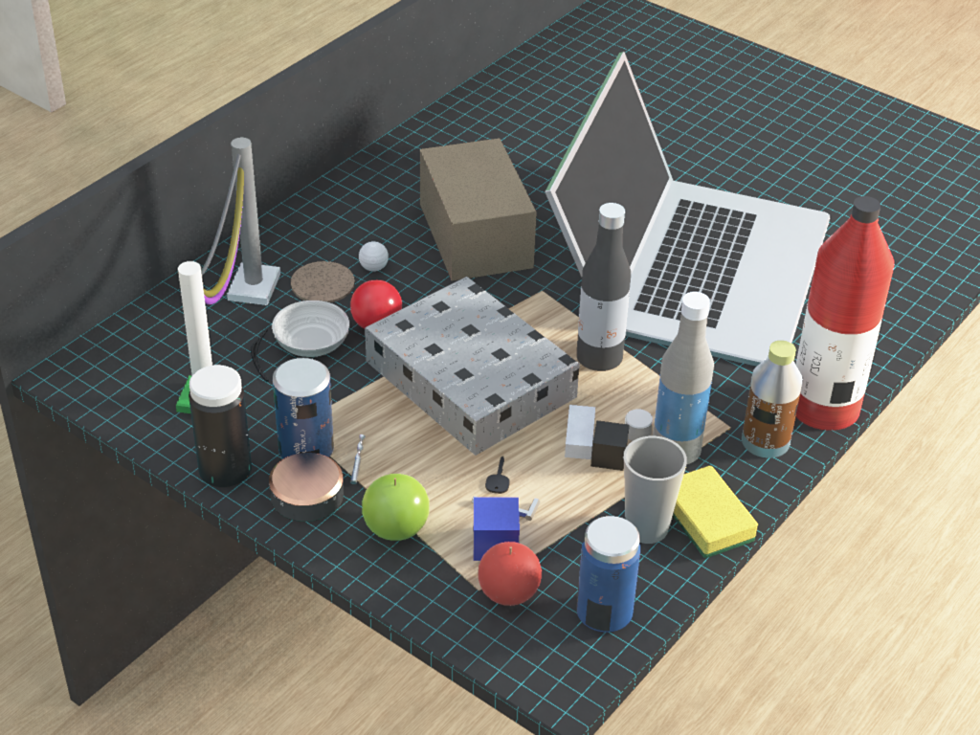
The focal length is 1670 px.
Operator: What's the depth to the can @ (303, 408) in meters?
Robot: 1.91
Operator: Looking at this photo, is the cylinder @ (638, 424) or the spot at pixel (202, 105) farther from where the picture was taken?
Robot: spot at pixel (202, 105)
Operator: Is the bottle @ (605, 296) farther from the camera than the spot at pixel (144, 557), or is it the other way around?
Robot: spot at pixel (144, 557)
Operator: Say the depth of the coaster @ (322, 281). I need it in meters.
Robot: 2.24
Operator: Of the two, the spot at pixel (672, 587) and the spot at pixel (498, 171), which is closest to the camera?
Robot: spot at pixel (672, 587)
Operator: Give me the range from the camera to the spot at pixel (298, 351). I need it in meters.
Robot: 2.10
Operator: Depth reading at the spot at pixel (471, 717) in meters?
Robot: 2.52
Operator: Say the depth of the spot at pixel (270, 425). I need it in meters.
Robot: 2.04
